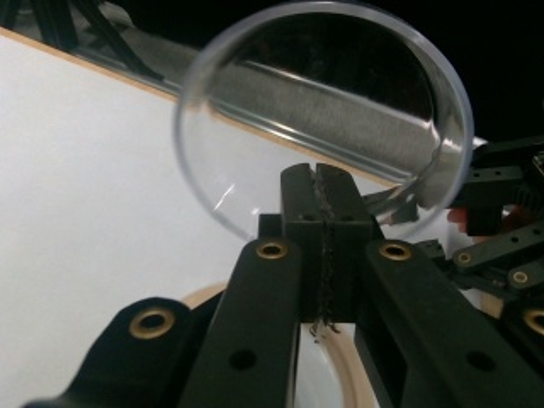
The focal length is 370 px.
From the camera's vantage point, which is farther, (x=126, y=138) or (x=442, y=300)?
(x=126, y=138)

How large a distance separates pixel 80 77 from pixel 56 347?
0.23m

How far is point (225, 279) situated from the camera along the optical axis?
23.4 centimetres

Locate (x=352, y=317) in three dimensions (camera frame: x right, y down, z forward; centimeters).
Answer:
(2.0, 2.7, 8.8)

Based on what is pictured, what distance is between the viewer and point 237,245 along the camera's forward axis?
0.818 ft

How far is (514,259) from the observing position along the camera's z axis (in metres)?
0.16

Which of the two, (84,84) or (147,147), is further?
(84,84)

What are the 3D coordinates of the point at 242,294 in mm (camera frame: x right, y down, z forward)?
(-5, 16, 66)

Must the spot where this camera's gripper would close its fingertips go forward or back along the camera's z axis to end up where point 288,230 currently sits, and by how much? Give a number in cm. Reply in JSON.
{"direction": "back", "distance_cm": 2.4}

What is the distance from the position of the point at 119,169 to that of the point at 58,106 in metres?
0.08

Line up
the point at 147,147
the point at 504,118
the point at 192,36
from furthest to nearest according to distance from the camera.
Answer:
the point at 192,36, the point at 504,118, the point at 147,147

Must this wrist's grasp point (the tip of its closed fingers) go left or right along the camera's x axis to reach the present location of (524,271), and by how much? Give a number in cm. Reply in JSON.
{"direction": "right", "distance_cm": 9.2}

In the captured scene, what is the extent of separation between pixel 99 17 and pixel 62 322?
51.58 inches

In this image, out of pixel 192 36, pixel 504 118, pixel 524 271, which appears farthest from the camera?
pixel 192 36

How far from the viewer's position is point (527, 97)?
3.411 feet

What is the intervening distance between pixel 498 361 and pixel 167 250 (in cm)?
21.3

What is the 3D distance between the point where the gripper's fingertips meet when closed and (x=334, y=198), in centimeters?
1.6

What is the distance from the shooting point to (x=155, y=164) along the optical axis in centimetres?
27.8

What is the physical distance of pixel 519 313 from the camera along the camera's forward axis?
60 mm

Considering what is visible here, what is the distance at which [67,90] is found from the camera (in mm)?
307

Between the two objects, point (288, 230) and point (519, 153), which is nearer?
point (288, 230)

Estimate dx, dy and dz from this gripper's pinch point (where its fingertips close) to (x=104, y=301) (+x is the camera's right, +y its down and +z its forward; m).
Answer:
(-0.111, 0.050, 0.102)

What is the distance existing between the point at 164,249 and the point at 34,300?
74mm

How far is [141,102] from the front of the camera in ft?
1.03

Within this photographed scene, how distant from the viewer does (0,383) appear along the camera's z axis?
183 millimetres

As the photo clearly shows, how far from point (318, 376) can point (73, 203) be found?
0.19 meters

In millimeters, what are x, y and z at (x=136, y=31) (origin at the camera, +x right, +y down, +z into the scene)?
(-485, -622, 1334)
